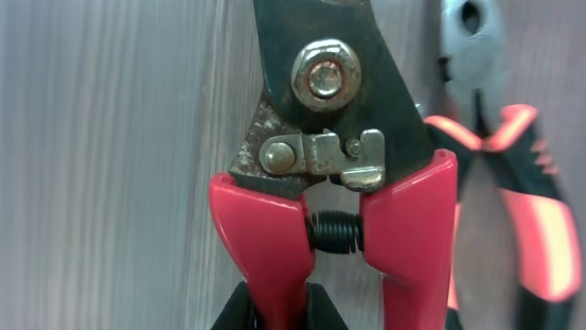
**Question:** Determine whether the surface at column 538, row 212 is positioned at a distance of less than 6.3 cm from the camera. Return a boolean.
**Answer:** false

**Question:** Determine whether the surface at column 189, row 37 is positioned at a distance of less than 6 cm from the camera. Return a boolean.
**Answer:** false

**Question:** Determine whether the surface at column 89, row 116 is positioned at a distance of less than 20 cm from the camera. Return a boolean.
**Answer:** true

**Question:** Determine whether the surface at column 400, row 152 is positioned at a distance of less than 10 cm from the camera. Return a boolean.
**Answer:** true

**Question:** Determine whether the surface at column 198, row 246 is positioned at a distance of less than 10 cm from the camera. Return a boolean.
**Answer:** false

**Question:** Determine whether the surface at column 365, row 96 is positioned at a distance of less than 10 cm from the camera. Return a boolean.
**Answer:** true

